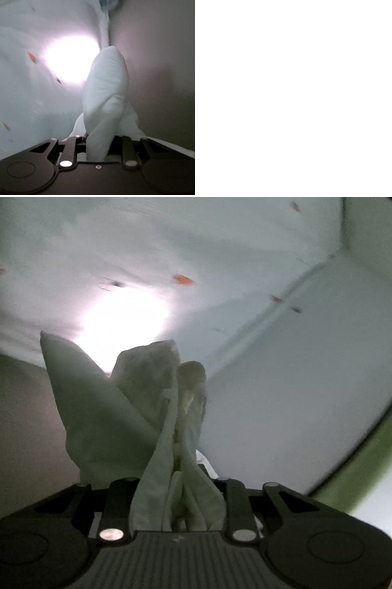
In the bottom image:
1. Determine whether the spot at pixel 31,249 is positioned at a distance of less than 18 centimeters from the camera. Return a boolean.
false
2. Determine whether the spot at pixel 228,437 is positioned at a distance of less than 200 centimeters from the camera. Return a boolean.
true
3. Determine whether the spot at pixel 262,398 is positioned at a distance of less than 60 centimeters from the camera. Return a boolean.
false
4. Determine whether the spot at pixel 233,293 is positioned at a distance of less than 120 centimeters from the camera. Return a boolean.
true
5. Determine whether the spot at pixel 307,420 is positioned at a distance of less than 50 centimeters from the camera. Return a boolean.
false
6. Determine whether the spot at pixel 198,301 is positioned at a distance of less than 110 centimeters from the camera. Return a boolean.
true
